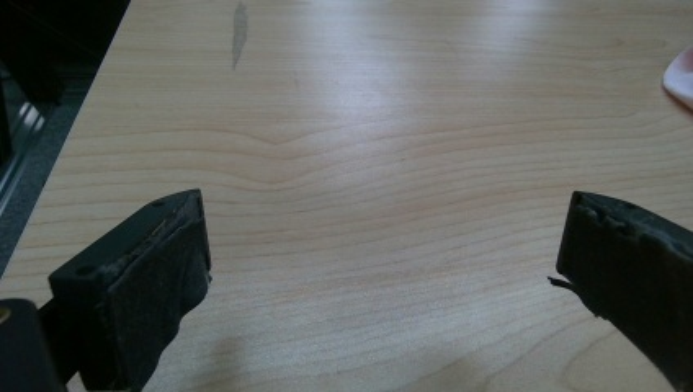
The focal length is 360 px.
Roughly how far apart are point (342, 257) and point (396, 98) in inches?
4.22

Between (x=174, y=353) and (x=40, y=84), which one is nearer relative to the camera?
(x=174, y=353)

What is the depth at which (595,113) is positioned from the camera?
0.21 meters

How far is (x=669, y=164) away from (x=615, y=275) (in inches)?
6.60

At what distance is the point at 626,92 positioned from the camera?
0.23 meters

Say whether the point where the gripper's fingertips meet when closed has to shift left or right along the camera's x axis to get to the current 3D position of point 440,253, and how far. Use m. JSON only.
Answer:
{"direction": "right", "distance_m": 0.025}

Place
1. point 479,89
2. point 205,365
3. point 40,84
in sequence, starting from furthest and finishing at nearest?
point 40,84 > point 479,89 > point 205,365

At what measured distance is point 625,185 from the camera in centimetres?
17.0

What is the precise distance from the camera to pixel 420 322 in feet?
0.37

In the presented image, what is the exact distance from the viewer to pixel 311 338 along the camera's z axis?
0.11 metres

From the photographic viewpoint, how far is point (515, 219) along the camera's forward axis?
0.15 m

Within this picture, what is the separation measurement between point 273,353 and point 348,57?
17.8 cm

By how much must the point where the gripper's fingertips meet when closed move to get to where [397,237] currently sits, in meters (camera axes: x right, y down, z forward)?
(0.009, 0.009, 0.022)

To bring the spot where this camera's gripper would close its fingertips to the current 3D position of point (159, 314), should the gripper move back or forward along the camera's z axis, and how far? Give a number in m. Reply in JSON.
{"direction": "back", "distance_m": 0.047}

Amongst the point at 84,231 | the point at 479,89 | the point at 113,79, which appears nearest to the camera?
the point at 84,231

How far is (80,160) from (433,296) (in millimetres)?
146

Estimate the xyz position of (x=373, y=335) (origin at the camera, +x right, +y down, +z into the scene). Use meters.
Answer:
(0.009, 0.043, 0.109)

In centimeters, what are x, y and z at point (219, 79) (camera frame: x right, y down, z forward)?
(-6.7, -6.2, 18.9)

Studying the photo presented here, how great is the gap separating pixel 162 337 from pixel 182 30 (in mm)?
210

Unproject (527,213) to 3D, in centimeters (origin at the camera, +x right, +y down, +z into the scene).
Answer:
(7.8, 0.8, 15.1)

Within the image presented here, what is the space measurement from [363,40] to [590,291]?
208 millimetres

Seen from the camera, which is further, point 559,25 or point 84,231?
point 559,25

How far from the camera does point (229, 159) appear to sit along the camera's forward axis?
0.15m

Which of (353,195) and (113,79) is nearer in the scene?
(353,195)

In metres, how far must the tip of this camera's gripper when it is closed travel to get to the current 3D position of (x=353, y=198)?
0.03

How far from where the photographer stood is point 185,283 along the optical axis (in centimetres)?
7.5

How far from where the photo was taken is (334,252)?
12.7cm
